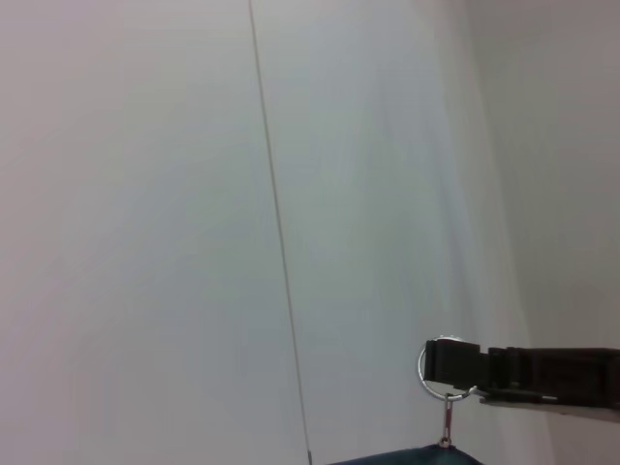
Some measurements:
Operator: please estimate depth for the spot at 530,320
Robot: Roughly 1411 mm
Operator: How far does the spot at 362,398 lie from the point of view of this shot?
Robot: Roughly 735 mm
Operator: Along the viewing direction, how far away is the spot at 369,393?
Robot: Roughly 751 mm
